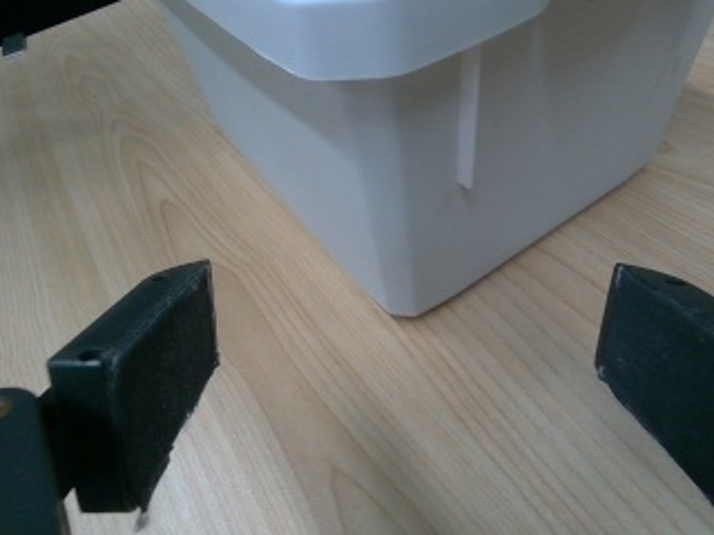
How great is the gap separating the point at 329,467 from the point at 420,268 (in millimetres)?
77

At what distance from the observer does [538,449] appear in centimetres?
16.3

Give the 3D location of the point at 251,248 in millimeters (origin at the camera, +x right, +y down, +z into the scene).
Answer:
(-53, -9, 245)

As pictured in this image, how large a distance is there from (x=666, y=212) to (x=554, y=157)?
0.270 ft

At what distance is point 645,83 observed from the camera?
0.18 meters

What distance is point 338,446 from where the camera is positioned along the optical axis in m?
0.17

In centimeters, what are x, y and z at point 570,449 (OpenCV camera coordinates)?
(7.1, 6.1, 16.1)

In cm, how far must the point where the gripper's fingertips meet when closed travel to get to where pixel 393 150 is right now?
4.4

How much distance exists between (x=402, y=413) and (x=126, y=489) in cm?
12.2

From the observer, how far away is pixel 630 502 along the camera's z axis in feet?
0.49

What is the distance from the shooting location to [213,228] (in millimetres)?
259

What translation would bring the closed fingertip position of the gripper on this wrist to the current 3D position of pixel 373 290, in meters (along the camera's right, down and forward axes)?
(-0.002, 0.003, 0.085)

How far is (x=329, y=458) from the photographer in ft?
0.56

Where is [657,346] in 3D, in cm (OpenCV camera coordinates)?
(5.0, 1.3, 8.0)

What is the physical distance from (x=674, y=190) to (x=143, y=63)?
40.1 cm

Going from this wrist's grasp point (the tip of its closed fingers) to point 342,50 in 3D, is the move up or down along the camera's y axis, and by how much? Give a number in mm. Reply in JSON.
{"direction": "up", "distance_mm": 54}

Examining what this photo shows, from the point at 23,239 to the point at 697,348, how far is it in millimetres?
320

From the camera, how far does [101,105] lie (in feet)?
1.21

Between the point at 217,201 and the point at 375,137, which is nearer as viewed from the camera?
the point at 375,137

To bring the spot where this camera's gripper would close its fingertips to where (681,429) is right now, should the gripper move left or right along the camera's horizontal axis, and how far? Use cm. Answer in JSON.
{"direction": "right", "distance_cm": 4.2}

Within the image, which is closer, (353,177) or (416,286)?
(353,177)

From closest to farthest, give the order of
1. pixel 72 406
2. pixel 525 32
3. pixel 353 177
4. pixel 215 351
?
pixel 72 406
pixel 215 351
pixel 525 32
pixel 353 177

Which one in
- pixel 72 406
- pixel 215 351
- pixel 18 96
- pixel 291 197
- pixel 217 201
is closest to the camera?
pixel 72 406

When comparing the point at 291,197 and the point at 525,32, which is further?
the point at 291,197

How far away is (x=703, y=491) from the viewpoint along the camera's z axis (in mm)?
71

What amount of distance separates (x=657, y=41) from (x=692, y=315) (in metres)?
0.14

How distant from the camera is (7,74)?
0.44 m
